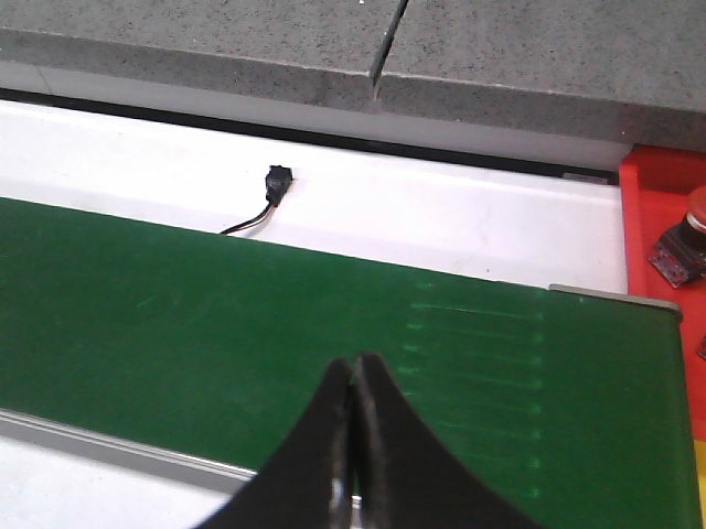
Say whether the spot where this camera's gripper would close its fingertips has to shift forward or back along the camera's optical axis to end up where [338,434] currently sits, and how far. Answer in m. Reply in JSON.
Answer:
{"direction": "back", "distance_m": 0.035}

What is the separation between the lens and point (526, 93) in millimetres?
427

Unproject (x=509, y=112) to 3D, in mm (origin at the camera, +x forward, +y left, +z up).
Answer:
(446, -130, 114)

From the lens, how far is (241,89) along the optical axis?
0.496 m

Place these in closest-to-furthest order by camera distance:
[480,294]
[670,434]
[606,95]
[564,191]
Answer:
1. [670,434]
2. [480,294]
3. [606,95]
4. [564,191]

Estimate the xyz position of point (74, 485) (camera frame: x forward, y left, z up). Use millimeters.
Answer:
(353, 178, -151)

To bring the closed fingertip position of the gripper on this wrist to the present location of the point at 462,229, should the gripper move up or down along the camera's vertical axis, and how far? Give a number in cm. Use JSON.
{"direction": "up", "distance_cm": 5.1}

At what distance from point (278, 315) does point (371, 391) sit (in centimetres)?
25.3

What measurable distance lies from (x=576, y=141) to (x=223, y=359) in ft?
1.123

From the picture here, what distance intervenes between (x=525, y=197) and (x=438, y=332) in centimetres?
20.8

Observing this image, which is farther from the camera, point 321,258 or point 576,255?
point 576,255

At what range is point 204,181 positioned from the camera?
1.683ft

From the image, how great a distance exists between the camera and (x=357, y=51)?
0.465m

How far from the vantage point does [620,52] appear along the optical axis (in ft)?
1.470

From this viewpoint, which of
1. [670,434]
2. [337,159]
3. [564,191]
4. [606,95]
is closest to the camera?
[670,434]

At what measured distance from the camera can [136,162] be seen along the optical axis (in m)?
0.533

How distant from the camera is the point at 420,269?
1.165ft

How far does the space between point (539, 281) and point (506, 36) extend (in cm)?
21.2

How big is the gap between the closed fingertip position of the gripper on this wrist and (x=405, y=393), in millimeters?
199

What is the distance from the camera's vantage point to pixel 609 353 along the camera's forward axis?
0.317 metres

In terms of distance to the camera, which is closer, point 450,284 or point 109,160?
point 450,284

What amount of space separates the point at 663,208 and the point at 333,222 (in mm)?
281

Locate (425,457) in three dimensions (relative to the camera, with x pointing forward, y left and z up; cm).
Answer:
(7.5, -1.0, -2.8)

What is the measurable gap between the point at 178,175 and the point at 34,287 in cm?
19.0

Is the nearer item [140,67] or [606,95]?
[606,95]

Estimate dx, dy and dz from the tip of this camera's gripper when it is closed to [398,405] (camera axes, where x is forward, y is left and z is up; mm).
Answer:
(-26, -5, 7)

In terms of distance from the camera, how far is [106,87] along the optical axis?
56.2cm
